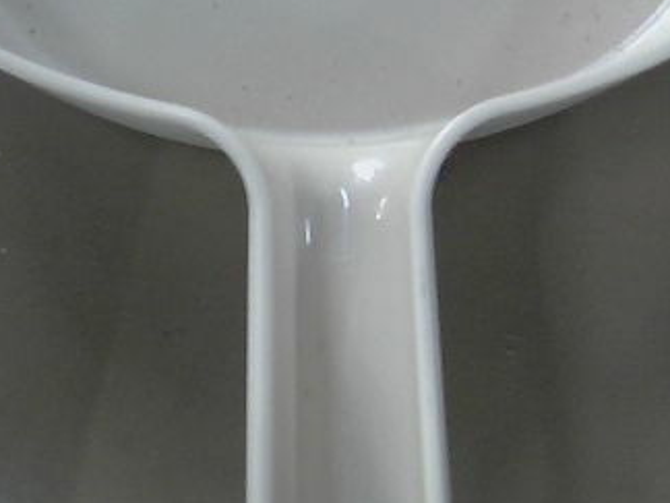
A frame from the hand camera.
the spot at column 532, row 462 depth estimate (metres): 0.215
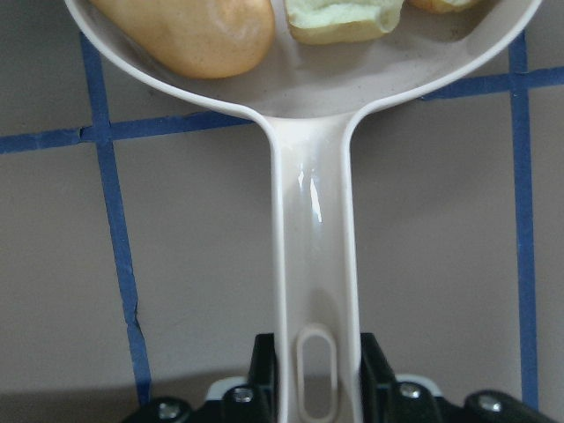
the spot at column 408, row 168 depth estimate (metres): 0.234
